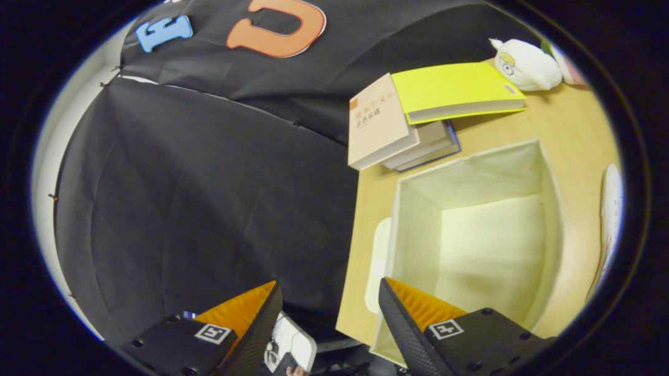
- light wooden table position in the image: [361, 221]
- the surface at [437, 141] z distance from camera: 323 millimeters
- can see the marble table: False
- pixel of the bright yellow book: [453, 88]
